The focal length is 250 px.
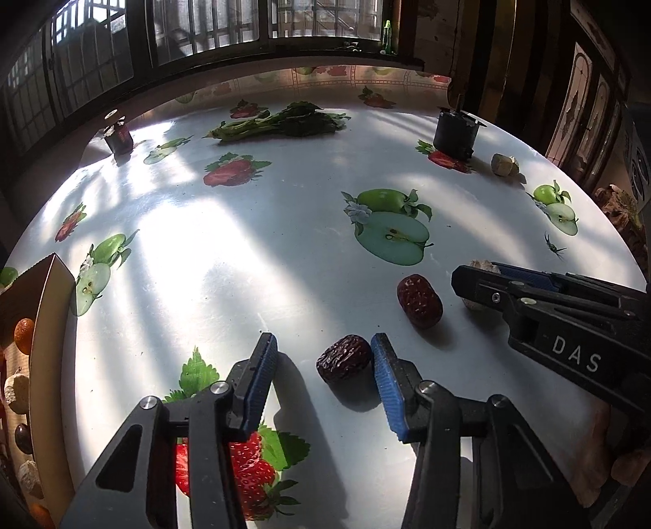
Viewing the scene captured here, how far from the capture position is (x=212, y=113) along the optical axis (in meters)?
0.41

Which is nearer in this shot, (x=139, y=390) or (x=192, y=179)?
(x=139, y=390)

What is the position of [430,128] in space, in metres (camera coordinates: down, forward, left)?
(-0.248, 0.348, -0.181)

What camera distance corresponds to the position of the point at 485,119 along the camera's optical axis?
34.54 inches

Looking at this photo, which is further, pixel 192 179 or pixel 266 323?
pixel 192 179

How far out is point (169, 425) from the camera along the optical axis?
5.9cm

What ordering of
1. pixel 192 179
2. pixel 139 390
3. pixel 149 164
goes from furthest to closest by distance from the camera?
pixel 149 164 → pixel 192 179 → pixel 139 390

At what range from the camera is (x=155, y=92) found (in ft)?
2.30

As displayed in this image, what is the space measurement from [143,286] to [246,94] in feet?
1.51

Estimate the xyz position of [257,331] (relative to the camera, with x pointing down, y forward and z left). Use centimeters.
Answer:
(3.1, 13.2, 3.7)

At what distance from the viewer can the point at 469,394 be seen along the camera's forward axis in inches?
4.23

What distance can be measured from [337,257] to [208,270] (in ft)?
0.29

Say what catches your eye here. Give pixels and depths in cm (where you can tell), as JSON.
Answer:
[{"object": "dark dried date", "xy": [344, 363], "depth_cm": 10.7}, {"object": "table", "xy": [228, 244], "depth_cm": 17.1}, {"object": "box", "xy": [49, 326]}]

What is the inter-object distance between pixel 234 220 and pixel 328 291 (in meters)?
0.10

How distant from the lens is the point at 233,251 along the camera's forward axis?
0.17m

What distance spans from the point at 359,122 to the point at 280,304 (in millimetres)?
334

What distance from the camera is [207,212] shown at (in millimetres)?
196

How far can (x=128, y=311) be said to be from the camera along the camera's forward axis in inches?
5.30
